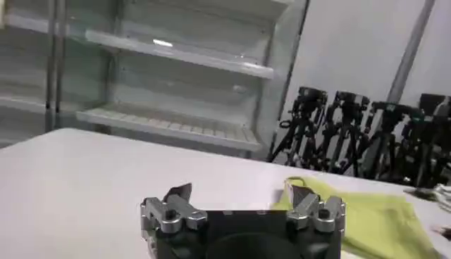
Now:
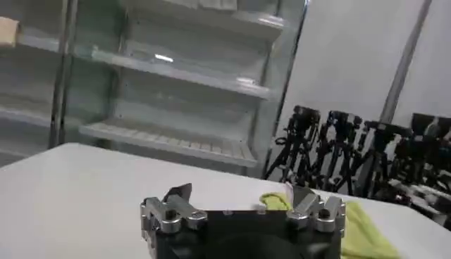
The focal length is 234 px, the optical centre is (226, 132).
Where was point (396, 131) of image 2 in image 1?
[405, 111]
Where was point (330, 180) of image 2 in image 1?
[336, 163]
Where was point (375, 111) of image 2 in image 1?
[383, 91]
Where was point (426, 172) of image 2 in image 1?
[435, 154]
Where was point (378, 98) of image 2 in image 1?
[386, 78]
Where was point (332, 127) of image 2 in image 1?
[338, 108]
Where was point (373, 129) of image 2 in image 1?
[381, 111]
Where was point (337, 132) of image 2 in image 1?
[344, 114]
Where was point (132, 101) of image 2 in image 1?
[130, 86]
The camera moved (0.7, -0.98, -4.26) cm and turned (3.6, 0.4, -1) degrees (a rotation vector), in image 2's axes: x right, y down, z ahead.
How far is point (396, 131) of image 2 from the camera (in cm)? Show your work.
Match in image 1: (405, 111)
Lens distortion: small
With the camera's turn undone = (405, 111) rotated by (-3.6, -0.4, 1) degrees = (402, 129)
Shift in x = 402 - 396 = 6 px, too small to triangulate
Estimated depth ≈ 133.4 cm
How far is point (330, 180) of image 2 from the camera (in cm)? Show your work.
Match in image 1: (336, 163)
Lens distortion: small
With the camera's turn undone = (336, 163) rotated by (-3.6, -0.4, 1) degrees = (334, 180)
Shift in x = 334 - 330 = 4 px, too small to triangulate
Estimated depth ≈ 146.5 cm
